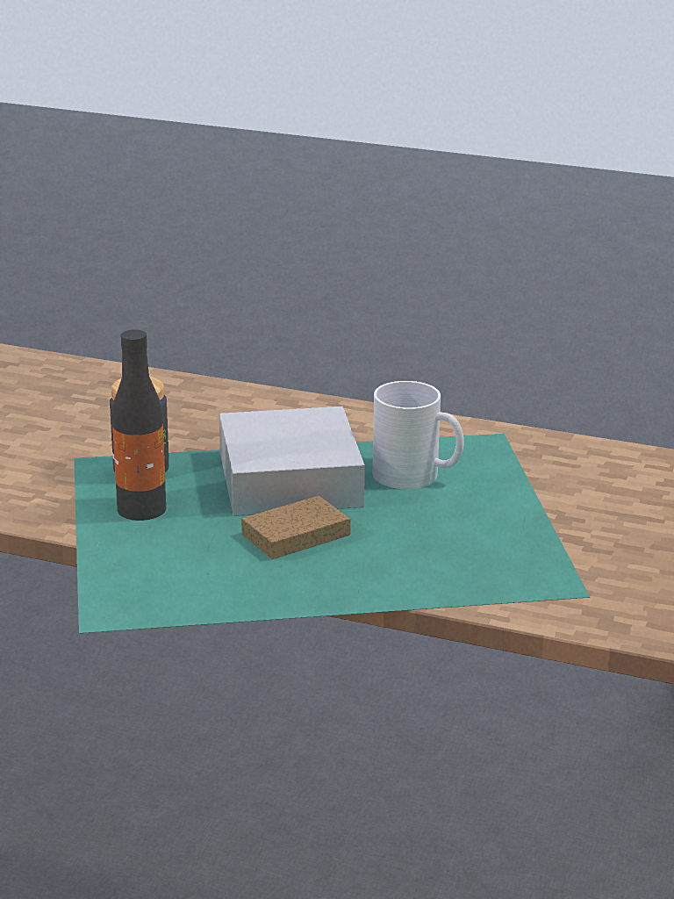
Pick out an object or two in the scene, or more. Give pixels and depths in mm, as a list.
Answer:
- mug (410, 435): 2182 mm
- box (290, 458): 2157 mm

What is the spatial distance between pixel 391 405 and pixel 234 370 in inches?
103.83

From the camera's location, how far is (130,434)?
2085mm

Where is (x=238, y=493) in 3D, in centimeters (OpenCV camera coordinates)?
(-11.9, 5.4, 213.6)

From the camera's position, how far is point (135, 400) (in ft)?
6.799

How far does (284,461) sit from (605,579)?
416mm

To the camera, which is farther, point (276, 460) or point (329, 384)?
point (329, 384)

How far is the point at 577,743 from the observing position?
10.915 ft

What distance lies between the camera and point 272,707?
3.424m

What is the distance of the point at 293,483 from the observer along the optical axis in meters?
2.141

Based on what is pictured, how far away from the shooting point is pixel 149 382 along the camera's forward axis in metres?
2.082

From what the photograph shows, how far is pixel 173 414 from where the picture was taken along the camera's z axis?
2.406m

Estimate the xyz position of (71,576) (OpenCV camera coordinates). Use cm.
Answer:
(-58.1, 27.7, 386.0)

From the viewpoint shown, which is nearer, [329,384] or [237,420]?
[237,420]

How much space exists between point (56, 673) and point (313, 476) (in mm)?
1535

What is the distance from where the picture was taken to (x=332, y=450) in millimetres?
2178

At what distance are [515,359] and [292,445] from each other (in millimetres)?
2819

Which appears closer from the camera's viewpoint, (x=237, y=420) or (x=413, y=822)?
(x=237, y=420)
